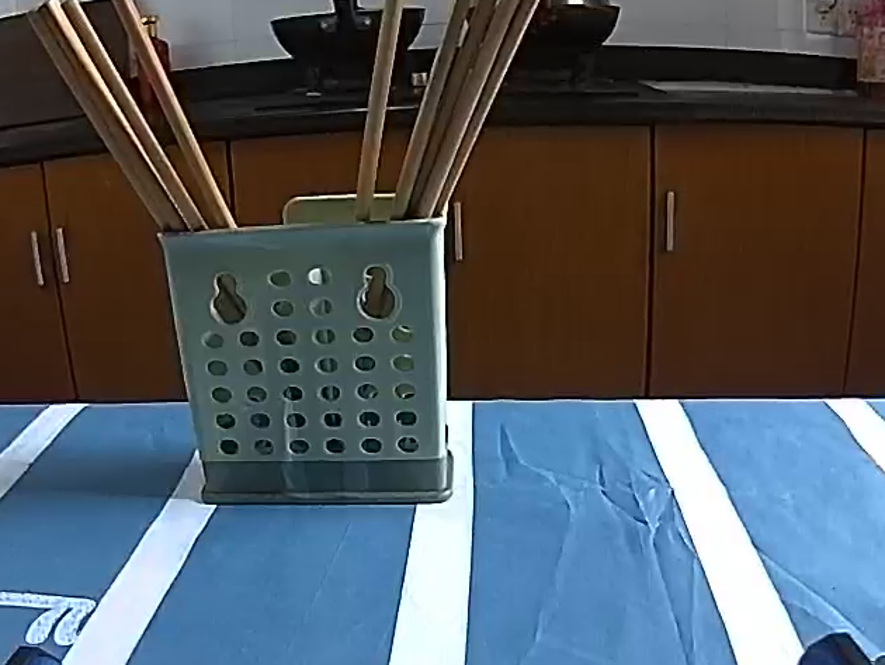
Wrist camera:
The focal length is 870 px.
(1) From what you can see, is the perforated holder near (308, 321) too wide to fit between fingers opened to 5 centimetres? (yes/no)
Solution: yes
(2) What is the camera-frame offset (left/right, up/down, forward/back) of the chopstick near (191, 149) relative to the perforated holder near (308, 321)? Answer in centimeters. Use signs: + is right and up and forward.
Solution: (-4.5, 7.0, -4.7)
